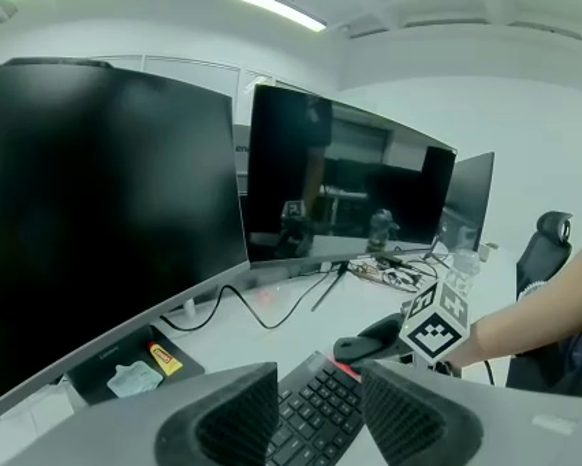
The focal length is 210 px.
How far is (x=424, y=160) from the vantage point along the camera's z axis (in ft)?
1.631

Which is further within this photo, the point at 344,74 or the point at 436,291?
the point at 344,74

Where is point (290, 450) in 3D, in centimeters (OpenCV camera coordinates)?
(-1.1, 25.5, 16.7)

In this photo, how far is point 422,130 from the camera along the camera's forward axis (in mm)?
2205

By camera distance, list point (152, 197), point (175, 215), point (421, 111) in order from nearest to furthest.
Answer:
point (152, 197), point (175, 215), point (421, 111)

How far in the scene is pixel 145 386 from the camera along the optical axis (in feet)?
0.780

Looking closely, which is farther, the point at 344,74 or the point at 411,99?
the point at 344,74

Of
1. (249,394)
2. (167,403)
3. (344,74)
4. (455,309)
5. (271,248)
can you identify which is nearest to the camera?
(167,403)

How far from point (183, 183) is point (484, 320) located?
455 mm

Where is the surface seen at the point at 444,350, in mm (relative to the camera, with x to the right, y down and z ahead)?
(187, 142, 185)

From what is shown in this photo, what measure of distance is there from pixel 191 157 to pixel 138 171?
8.4 cm

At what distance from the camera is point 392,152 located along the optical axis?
0.460m

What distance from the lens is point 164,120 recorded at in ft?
0.830

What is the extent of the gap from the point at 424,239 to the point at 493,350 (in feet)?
1.664

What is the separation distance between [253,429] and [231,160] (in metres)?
0.374

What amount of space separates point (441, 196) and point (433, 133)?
7.515 feet

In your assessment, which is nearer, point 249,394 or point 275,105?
point 249,394

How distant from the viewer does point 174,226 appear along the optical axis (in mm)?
279

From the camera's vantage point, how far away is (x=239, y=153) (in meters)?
0.451

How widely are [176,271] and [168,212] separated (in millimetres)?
83

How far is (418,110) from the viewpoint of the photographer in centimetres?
221.2

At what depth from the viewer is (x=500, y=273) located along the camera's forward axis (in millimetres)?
698

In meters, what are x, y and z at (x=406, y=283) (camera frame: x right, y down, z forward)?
(0.378, 0.161, 0.595)
